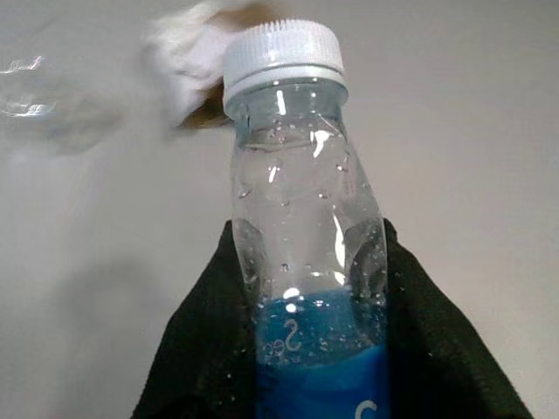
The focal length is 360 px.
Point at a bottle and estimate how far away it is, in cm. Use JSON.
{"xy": [317, 367], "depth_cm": 6.3}
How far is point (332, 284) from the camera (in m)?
0.071
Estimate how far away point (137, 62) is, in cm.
24.2
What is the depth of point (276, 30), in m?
0.075
